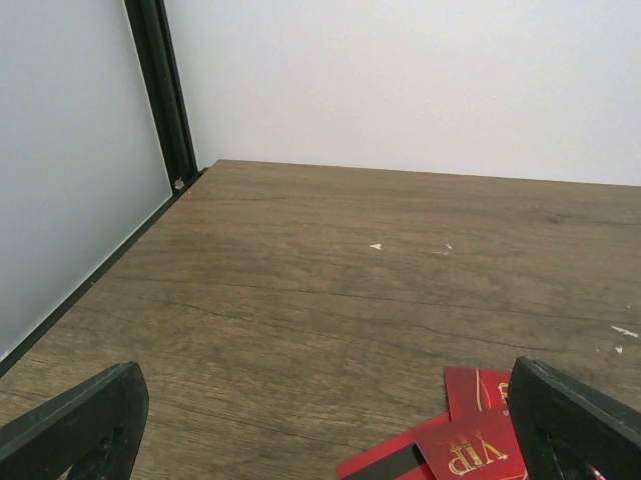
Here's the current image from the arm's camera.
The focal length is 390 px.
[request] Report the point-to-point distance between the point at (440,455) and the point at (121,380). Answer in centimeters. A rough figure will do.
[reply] 16
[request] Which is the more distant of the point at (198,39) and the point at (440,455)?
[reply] point at (198,39)
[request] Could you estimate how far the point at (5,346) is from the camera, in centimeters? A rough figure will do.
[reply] 30
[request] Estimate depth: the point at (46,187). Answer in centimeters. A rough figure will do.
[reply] 33
